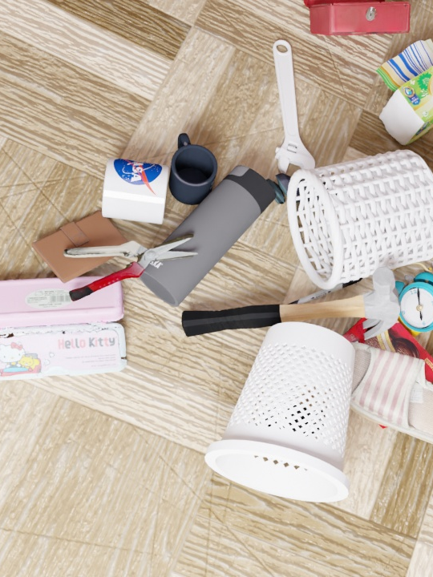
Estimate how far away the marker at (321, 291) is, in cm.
120.7
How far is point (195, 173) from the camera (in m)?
1.138
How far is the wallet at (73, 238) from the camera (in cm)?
111.2
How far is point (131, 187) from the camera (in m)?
1.100
